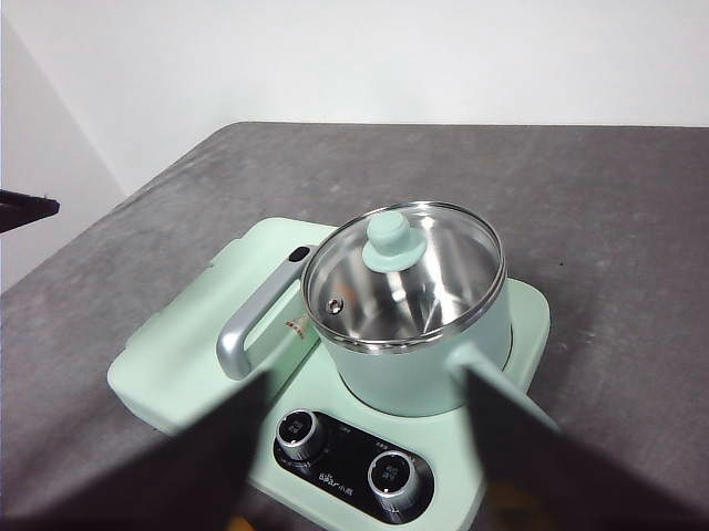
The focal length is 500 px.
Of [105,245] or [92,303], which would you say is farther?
[105,245]

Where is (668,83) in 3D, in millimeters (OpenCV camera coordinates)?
(385, -228, 632)

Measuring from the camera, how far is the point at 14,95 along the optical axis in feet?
4.262

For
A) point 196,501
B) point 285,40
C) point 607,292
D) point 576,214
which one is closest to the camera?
point 196,501

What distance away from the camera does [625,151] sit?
2.128 ft

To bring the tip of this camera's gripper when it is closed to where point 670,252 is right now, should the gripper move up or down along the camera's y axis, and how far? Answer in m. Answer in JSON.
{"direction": "up", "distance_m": 0.041}

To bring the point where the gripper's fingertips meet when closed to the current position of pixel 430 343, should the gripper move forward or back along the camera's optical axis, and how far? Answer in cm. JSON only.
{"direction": "forward", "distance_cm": 20.5}

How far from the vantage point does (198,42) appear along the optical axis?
1007 millimetres

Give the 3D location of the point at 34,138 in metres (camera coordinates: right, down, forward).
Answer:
(-0.892, -0.341, 1.361)

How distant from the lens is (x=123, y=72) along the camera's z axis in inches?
47.16

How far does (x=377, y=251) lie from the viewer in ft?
1.203

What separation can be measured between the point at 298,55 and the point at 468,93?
32.6 cm

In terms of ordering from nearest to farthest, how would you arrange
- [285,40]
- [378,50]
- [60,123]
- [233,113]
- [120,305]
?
[120,305] → [378,50] → [285,40] → [233,113] → [60,123]

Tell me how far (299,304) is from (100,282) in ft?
1.468

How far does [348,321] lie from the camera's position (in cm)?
37.6

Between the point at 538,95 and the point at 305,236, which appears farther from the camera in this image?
the point at 538,95

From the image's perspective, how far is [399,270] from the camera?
355 millimetres

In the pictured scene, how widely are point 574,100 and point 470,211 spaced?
1.367ft

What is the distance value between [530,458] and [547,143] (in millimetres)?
695

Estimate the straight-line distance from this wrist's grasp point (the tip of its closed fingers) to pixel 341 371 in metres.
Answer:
0.276

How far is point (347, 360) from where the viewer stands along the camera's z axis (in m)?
0.364

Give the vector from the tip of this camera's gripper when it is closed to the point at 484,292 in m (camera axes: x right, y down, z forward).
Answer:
(0.083, -0.010, 0.221)

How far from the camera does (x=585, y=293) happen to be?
1.624 ft

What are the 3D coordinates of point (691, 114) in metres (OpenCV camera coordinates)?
(0.420, -0.192, 0.641)

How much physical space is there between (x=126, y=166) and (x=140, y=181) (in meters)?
0.058

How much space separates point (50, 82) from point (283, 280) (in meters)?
1.320
